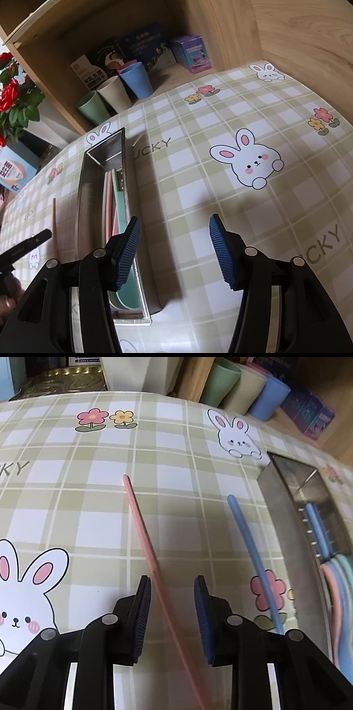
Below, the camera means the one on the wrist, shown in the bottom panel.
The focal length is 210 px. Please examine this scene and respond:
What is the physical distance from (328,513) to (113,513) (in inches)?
9.62

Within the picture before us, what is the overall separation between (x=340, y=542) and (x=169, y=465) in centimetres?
21.8

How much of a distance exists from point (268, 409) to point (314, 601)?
0.400m

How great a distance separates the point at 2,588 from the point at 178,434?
245 mm

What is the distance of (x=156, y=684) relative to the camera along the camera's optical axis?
0.363ft

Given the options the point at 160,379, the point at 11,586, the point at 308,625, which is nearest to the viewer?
the point at 11,586

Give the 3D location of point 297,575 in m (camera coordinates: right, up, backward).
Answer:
(0.111, -0.039, -0.163)

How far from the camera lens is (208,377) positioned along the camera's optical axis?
0.852ft

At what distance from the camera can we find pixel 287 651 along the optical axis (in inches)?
2.34

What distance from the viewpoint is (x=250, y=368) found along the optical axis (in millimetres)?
325

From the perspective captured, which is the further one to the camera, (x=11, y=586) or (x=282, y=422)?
(x=282, y=422)

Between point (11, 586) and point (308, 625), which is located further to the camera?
point (308, 625)

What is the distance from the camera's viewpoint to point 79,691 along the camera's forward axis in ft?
0.132

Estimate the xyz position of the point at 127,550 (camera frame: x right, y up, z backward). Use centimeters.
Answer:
(-3.6, -1.2, -15.1)

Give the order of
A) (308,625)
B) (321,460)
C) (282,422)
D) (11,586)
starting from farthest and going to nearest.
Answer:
(282,422) → (321,460) → (308,625) → (11,586)

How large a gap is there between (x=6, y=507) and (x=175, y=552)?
15.8cm

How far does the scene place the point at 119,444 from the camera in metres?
0.203

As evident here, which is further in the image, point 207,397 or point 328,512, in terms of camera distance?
point 207,397

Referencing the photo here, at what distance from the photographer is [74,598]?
12.4 cm

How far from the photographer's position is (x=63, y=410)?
21.5 centimetres

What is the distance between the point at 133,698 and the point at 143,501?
155mm

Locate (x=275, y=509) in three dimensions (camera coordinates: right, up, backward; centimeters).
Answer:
(10.4, 2.5, -19.6)

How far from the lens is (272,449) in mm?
284
